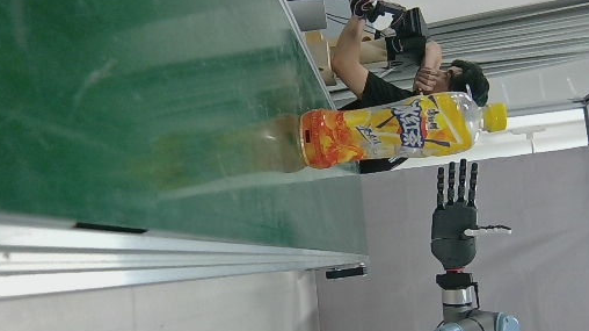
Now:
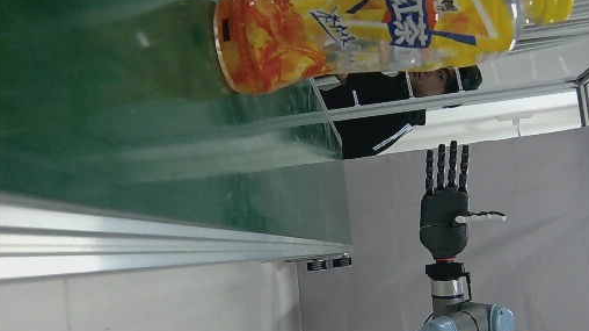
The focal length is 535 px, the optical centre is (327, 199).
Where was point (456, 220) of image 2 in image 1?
[465, 233]
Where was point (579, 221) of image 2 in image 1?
[585, 235]
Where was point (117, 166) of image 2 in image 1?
[217, 207]
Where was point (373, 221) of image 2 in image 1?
[388, 232]
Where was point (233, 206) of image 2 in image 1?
[278, 227]
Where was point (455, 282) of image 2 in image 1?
[464, 291]
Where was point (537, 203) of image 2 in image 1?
[545, 218]
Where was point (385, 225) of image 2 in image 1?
[399, 237]
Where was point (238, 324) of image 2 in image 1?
[264, 327]
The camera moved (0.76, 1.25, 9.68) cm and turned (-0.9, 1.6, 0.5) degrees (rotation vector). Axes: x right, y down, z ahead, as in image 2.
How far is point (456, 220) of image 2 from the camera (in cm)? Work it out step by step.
Match in image 1: (465, 233)
Lens distortion: small
Without the rotation = (465, 233) rotated by (0.9, -1.6, -0.5) degrees = (449, 223)
Shift in x = 449 - 456 = -7 px, too small to triangulate
Estimated depth ≈ 121.4 cm
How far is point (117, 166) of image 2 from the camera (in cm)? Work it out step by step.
Match in image 1: (217, 207)
Lens distortion: small
Without the rotation = (217, 207) rotated by (0.9, -1.6, -0.5) degrees = (201, 200)
Shift in x = 201 - 117 = 84 px
Pixels from centre = 201 - 327 = -126 px
Depth = (focal length * move right - pixels from centre * move ahead) / shift = (535 * 0.76 - (-126) * 9.68) / 84 = (406.6 - (-1219.68)) / 84 = 1626.28 / 84 = 19.4 cm
